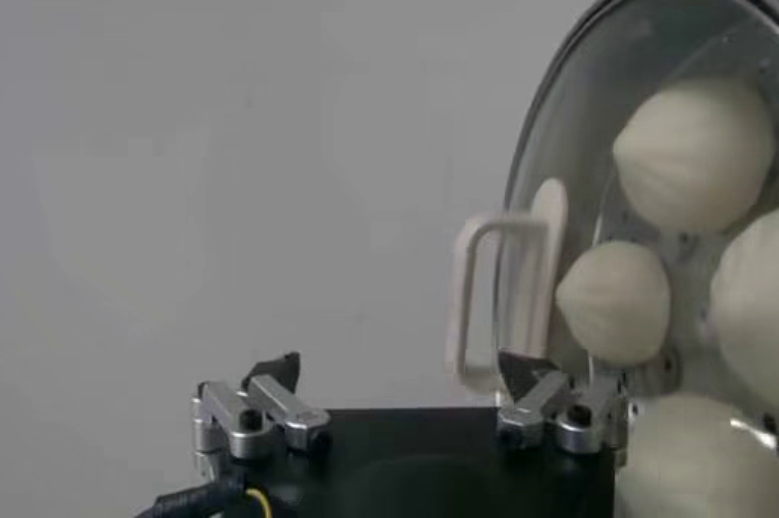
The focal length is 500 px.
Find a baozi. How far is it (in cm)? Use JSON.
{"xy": [693, 134], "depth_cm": 22.6}
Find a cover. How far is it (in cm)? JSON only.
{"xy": [565, 145], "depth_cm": 31.3}
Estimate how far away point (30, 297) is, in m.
0.527
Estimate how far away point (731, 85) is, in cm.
22.1
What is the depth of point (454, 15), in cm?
51.5
